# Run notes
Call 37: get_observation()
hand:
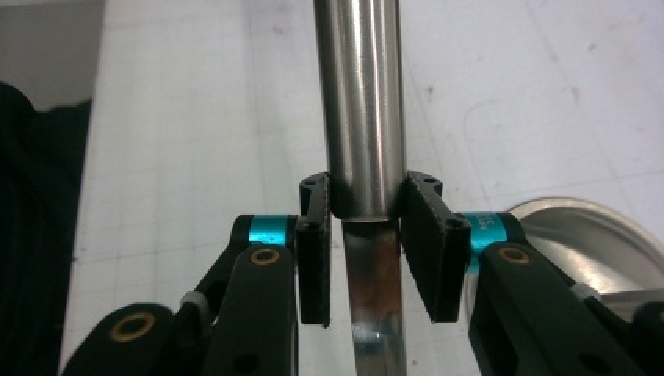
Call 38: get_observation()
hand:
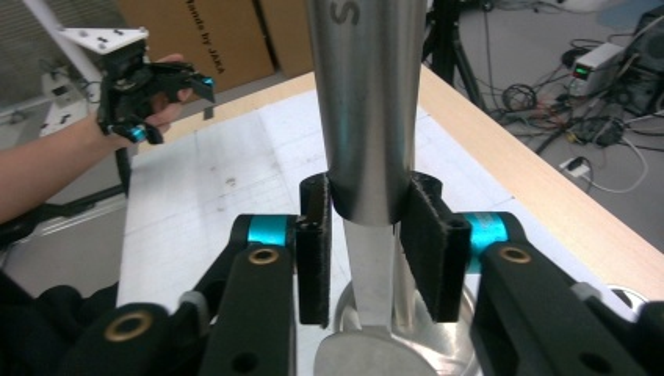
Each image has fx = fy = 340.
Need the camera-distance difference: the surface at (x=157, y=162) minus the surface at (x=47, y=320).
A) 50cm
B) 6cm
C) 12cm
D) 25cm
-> C) 12cm
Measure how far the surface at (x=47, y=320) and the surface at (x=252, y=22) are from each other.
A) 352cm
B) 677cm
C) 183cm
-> C) 183cm
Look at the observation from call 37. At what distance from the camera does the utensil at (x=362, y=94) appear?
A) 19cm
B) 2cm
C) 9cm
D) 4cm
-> C) 9cm
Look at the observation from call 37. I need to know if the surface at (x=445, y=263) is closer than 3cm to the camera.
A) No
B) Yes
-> A) No
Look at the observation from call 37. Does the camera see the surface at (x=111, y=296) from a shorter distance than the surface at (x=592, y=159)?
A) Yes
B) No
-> A) Yes
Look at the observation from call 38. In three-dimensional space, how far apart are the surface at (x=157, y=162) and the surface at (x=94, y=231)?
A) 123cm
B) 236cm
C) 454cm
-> A) 123cm
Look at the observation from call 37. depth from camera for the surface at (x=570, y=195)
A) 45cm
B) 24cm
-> B) 24cm
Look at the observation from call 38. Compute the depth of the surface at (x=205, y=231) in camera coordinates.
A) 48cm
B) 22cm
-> A) 48cm
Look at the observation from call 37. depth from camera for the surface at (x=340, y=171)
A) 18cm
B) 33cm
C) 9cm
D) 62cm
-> C) 9cm
